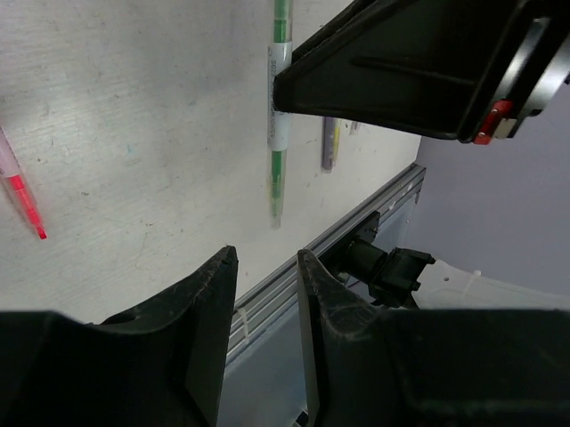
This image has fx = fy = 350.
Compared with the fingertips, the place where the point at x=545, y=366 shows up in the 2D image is lower.
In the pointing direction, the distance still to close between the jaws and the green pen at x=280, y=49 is 0.05 metres.
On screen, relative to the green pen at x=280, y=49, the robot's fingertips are lower.
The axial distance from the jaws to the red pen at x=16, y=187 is 0.05 metres.
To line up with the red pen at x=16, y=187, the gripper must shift left.
